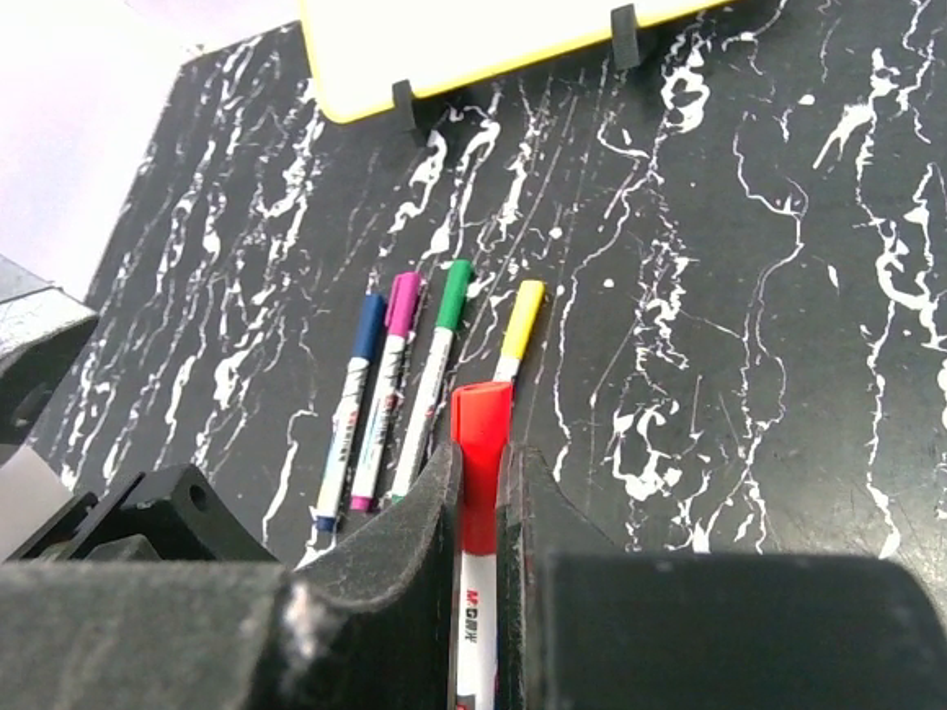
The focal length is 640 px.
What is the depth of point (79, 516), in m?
0.151
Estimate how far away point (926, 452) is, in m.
0.229
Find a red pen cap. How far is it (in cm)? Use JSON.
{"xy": [480, 407], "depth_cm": 14.1}
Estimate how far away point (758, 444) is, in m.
0.259
